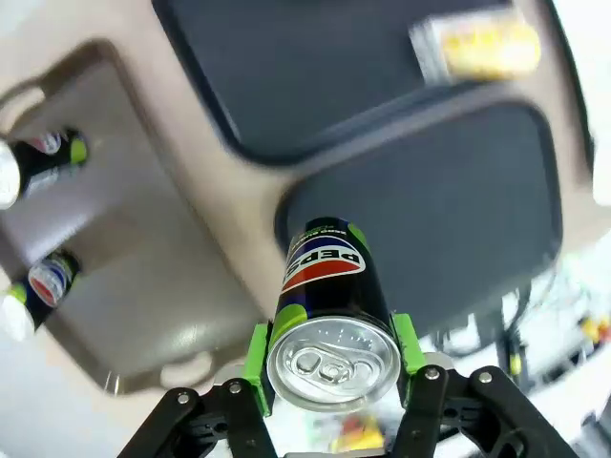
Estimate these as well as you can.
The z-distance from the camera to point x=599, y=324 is 0.647 m.
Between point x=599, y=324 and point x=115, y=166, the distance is 1.062 m.
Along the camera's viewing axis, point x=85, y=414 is 0.459 m out.
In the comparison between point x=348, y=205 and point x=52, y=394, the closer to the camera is point x=348, y=205.
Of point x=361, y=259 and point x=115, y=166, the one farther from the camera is point x=115, y=166.
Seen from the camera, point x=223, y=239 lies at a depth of 0.354 m.
